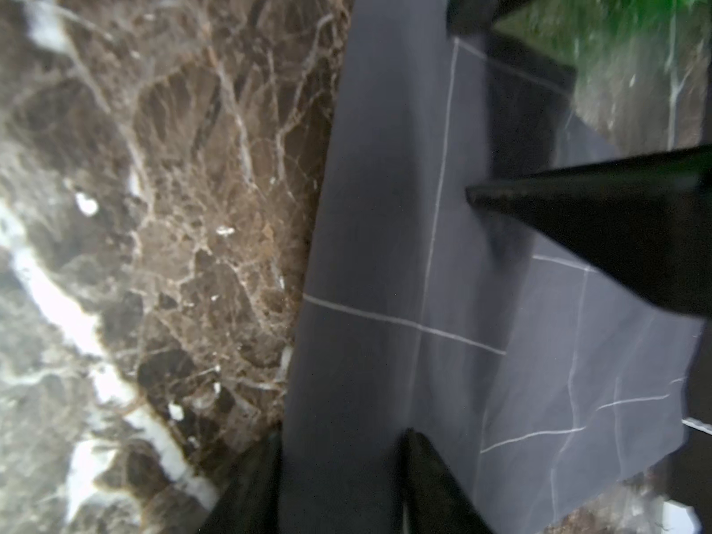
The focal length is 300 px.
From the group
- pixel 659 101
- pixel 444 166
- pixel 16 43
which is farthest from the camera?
pixel 659 101

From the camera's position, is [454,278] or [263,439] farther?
[454,278]

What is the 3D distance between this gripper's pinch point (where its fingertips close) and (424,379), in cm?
3.5

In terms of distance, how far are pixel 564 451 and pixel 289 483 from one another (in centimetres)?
16.8

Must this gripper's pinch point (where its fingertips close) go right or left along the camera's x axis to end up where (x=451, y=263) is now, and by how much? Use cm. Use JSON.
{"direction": "right", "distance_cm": 3.9}

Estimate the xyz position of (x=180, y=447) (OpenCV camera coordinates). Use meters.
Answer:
(-0.049, 0.047, 0.080)

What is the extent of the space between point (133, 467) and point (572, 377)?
0.645 ft

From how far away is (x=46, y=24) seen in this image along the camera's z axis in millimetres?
63

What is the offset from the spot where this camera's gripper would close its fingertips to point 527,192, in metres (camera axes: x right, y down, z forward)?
(0.057, -0.074, 0.001)

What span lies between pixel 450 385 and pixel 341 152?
8.8cm

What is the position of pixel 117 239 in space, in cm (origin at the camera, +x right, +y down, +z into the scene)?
(-6.0, -0.6, 7.2)

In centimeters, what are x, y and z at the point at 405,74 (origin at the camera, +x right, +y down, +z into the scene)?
(1.5, -5.4, 9.2)

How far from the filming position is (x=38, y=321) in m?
0.065

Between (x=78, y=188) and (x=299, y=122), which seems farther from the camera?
(x=299, y=122)

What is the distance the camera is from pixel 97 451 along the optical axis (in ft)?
0.236

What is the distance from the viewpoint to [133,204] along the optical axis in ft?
0.239

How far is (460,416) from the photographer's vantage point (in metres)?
0.123

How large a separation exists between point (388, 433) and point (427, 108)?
3.75 inches

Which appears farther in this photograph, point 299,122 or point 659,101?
point 659,101

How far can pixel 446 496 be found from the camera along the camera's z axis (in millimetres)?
66

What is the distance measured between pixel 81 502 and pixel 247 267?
2.71 inches

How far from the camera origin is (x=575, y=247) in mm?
89

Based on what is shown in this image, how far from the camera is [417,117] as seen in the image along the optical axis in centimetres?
9.5

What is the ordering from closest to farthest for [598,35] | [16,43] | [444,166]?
1. [16,43]
2. [444,166]
3. [598,35]

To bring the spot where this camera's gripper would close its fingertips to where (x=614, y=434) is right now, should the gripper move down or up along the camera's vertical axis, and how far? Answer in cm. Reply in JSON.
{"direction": "down", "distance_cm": 5.5}

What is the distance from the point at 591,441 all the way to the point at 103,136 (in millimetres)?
272

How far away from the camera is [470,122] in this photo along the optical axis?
110mm
